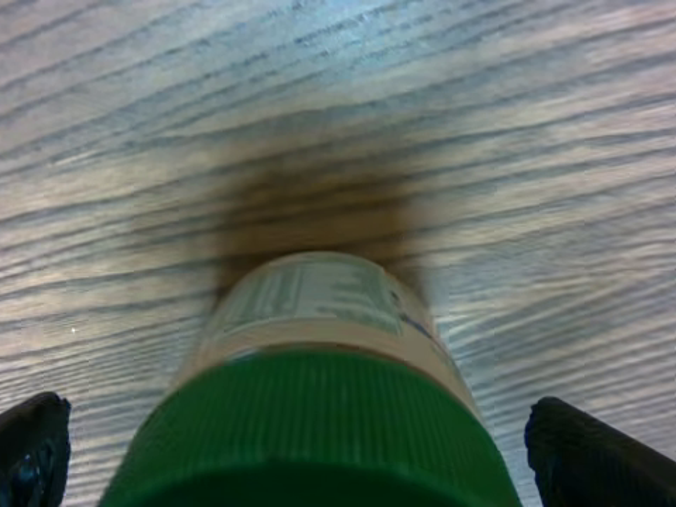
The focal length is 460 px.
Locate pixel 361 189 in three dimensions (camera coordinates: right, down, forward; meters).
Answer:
(0.006, -0.017, 0.125)

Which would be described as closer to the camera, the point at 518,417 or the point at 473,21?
the point at 473,21

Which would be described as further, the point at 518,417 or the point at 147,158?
the point at 518,417

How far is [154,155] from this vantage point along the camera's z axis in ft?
0.398

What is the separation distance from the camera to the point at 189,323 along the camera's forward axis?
0.441 ft

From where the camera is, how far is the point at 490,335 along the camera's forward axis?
0.137m

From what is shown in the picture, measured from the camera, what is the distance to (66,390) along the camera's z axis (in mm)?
140

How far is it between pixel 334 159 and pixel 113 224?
6.5 cm

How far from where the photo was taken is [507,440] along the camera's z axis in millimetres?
147

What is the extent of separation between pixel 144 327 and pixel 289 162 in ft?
0.217

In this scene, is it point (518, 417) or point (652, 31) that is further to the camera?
point (518, 417)

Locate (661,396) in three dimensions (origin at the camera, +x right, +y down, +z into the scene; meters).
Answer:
(0.098, 0.043, 0.143)

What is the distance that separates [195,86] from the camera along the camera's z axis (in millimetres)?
117

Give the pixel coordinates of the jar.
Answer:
[314,395]

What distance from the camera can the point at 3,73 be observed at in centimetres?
11.5

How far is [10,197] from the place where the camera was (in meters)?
0.123

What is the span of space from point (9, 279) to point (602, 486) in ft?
0.504
